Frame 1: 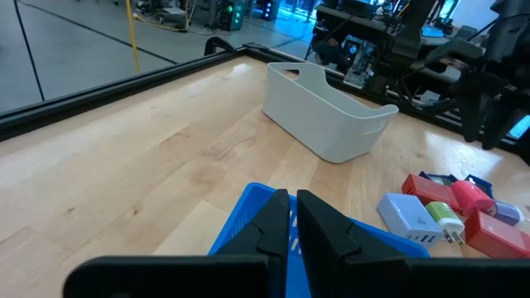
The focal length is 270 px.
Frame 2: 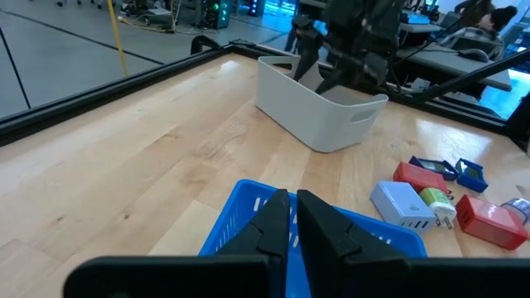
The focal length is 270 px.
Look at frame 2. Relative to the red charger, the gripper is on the left.
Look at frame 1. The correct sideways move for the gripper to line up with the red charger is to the right.
